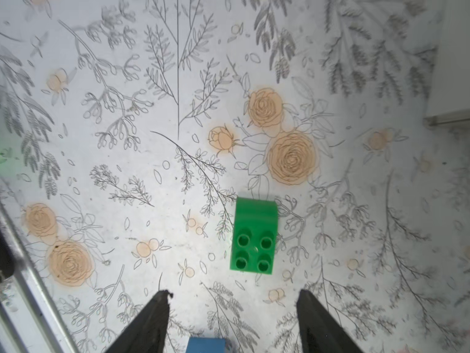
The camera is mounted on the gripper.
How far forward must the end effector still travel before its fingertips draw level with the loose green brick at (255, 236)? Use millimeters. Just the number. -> 52
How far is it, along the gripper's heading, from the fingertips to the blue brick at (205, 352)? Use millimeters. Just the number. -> 30
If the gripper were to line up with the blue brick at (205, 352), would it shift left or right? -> left
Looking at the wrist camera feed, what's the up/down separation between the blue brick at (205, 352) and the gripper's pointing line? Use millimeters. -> down: 102
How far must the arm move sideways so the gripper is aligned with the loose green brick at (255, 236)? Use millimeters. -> right: 14
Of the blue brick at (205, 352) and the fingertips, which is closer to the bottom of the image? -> the blue brick at (205, 352)
